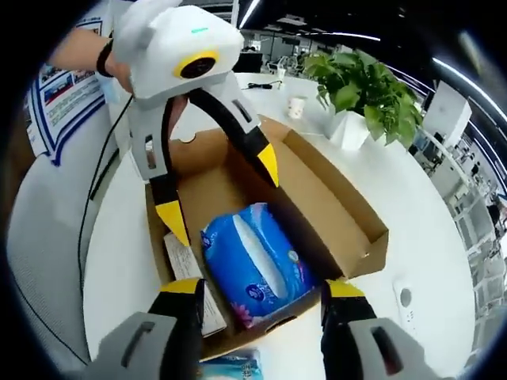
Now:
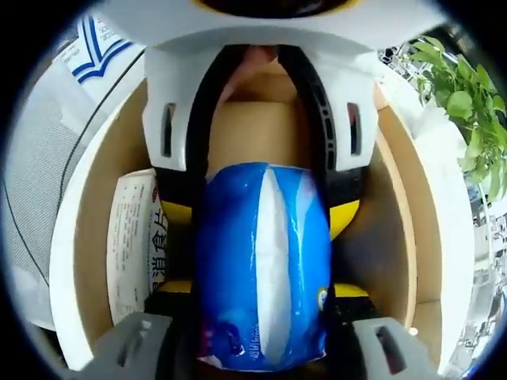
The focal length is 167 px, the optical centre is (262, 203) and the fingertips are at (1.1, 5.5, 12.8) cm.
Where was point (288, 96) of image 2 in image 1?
[222, 161]
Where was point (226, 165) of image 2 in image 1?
[208, 221]
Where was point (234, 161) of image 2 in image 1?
[212, 217]
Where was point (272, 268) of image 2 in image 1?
[258, 254]
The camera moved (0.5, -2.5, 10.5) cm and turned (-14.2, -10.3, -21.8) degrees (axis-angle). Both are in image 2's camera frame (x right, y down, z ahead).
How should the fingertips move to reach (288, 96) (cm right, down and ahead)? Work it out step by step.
In image 1: (222, 161)
Lens distortion: too large to triangulate
Depth ≈ 18.2 cm
Right of the camera ≈ 3.4 cm
Down from the camera ≈ -13.8 cm
From the fingertips = (right, down, depth) − fingertips = (3.4, -13.8, 18.2) − (1.1, 5.5, 12.8) = (2.3, -19.3, 5.4) cm
Is that point where the fingertips would close? no
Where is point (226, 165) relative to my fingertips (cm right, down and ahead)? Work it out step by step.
In image 1: (208, 221)
Lens distortion: too large to triangulate
Depth ≈ 15.2 cm
Right of the camera = (x − centre x) × depth ÷ focal length = (226 − 262) × 15.2 ÷ 167 = -3.3 cm
Down from the camera = (y − centre y) × depth ÷ focal length = (165 − 203) × 15.2 ÷ 167 = -3.5 cm
From the fingertips = (right, down, depth) − fingertips = (-3.3, -3.5, 15.2) − (1.1, 5.5, 12.8) = (-4.4, -9.0, 2.4) cm
Is that point where the fingertips would close? no
